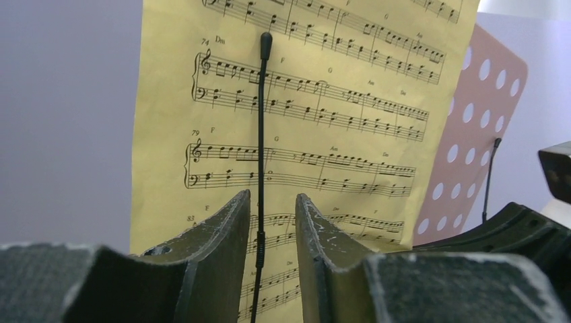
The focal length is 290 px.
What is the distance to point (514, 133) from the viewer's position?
0.723 m

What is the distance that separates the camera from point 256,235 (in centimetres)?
18.6

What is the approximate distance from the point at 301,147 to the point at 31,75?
30.9 cm

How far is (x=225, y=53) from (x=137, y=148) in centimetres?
6.3

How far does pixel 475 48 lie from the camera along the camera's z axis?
25.6 centimetres

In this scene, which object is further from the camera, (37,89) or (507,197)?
(507,197)

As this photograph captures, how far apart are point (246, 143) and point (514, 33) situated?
2.830 feet

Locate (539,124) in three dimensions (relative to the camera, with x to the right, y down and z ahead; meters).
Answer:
(0.607, -0.094, 0.684)

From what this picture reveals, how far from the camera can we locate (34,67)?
0.979 ft

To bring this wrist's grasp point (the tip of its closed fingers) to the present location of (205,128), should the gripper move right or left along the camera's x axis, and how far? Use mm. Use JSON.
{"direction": "left", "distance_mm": 35}

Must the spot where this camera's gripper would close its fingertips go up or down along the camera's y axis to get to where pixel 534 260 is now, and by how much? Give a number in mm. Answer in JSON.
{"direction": "down", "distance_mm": 46}

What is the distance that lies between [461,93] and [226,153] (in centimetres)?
23.2

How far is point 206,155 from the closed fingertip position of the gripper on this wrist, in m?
0.042

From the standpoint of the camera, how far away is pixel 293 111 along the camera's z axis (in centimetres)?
17.5

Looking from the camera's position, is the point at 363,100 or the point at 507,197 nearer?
the point at 363,100

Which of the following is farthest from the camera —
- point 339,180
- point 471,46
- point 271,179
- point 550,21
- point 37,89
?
point 550,21

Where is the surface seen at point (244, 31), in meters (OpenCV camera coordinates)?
(-0.021, -0.067, 0.147)

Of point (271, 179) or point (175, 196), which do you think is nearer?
point (175, 196)

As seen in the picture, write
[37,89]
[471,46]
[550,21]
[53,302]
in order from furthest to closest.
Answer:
[550,21], [37,89], [471,46], [53,302]

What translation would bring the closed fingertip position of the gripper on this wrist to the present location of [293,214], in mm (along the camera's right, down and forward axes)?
(12, 17, 48)

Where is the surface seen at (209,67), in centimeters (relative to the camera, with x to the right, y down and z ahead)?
(-3.7, -4.7, 14.3)

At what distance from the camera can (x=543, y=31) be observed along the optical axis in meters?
0.674

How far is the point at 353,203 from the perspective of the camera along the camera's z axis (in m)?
0.211

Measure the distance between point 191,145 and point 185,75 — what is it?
0.035 meters

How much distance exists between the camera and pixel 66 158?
33.7cm

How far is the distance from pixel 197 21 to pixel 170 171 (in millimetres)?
74

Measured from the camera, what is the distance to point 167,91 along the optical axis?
0.446 feet
